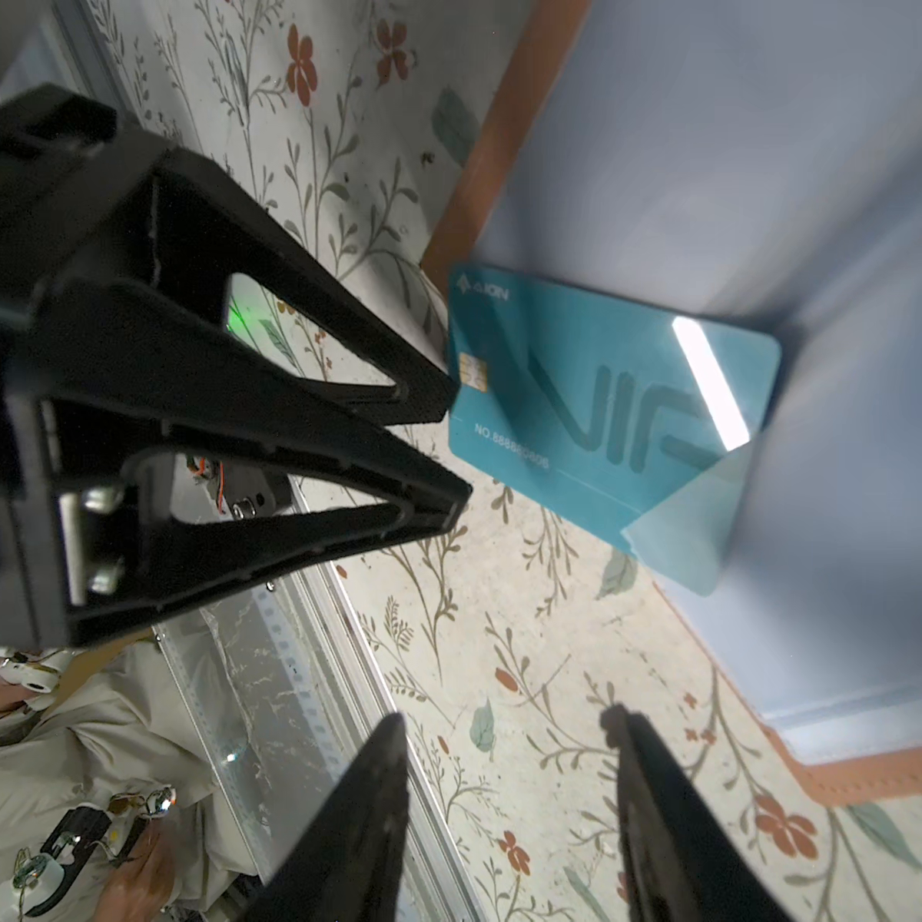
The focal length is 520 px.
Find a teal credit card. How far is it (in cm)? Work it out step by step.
Pixel: (611, 405)
Edge pixels: (565, 518), (620, 299)
Apparent span = √((620 - 565)² + (518 - 299)²) = 226 px
Physical span ≈ 5.6 cm
Depth = focal length · physical span / apparent span = 520 · 5.6 / 226 = 12.9 cm
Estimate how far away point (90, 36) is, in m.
0.268
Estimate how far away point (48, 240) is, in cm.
8.3
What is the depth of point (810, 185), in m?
0.083
